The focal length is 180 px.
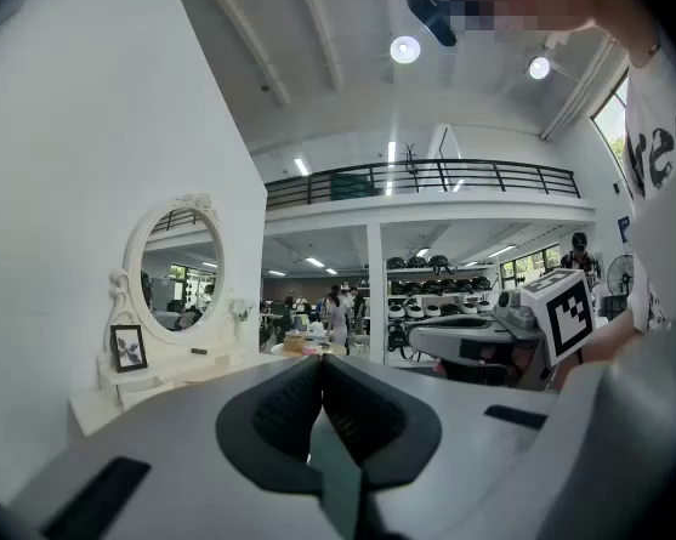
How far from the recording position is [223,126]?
2.947 feet

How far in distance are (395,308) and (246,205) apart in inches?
110.45

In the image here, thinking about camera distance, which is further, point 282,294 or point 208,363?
point 282,294

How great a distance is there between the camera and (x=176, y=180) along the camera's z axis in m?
0.620

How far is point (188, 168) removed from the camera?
2.233 feet

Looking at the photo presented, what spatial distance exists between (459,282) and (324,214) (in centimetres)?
280.2

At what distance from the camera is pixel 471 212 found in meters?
2.958

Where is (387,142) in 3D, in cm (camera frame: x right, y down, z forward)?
(135.9, -332.3, 417.4)

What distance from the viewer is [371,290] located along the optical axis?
3.073 m

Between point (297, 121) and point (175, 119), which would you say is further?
point (297, 121)

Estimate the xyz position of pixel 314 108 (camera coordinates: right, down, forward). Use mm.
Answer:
(-485, -3949, 3564)

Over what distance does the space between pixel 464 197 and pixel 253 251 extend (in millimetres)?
3637

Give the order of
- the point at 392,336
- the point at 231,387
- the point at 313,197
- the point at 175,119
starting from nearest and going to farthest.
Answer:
1. the point at 231,387
2. the point at 175,119
3. the point at 392,336
4. the point at 313,197

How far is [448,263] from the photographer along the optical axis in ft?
9.803

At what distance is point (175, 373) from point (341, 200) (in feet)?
11.237

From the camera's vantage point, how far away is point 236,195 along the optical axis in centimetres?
108.3

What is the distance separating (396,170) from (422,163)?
600 millimetres

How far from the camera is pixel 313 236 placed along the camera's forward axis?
3981mm

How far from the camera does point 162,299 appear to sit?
1.947 feet

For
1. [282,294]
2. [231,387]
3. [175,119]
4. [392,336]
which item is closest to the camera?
[231,387]

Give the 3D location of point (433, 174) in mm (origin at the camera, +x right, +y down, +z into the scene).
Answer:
(2067, -2015, 3431)

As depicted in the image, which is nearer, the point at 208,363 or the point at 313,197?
the point at 208,363

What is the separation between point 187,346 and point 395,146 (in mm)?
5546
